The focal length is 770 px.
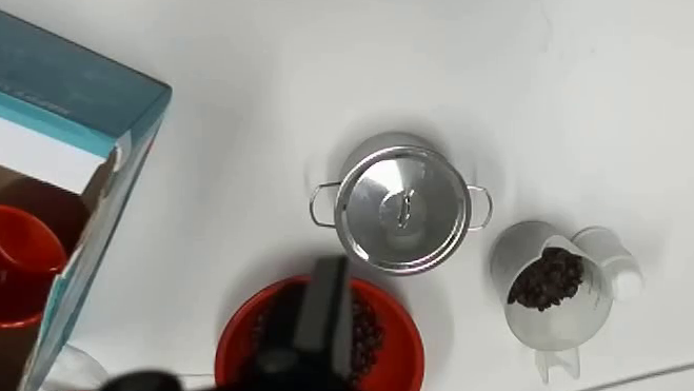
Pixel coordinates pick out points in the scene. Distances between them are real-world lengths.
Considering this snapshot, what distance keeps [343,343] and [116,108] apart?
1.277ft

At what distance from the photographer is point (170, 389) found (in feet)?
0.36

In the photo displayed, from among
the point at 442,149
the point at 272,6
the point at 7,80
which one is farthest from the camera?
the point at 442,149

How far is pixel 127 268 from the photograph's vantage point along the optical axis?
2.069 ft

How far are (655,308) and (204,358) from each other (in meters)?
0.39

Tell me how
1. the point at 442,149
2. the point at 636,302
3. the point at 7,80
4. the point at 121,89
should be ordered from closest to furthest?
the point at 7,80, the point at 121,89, the point at 442,149, the point at 636,302

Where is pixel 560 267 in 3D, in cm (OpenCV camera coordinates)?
(16.3, 5.5, 57.7)

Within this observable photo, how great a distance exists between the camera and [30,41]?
1.758 ft

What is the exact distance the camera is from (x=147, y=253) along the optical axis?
627 millimetres

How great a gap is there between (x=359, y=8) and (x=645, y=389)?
1.397 feet

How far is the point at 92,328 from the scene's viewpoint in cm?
64.7

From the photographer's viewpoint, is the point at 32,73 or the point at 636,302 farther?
the point at 636,302

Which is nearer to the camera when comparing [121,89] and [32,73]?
[32,73]

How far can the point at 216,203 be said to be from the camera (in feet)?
2.02

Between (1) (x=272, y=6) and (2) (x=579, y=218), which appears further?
(2) (x=579, y=218)

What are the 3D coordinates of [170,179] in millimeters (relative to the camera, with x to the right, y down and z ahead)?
(-135, -12, 609)

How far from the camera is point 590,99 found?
602 mm

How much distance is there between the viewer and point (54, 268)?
24.42 inches

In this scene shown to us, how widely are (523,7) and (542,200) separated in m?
0.16

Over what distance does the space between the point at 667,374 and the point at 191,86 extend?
19.06 inches

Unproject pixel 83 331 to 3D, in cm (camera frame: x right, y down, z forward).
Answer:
(-21.2, 11.0, 64.8)

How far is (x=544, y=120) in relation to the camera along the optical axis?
1.986 ft

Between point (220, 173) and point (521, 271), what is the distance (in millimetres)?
244
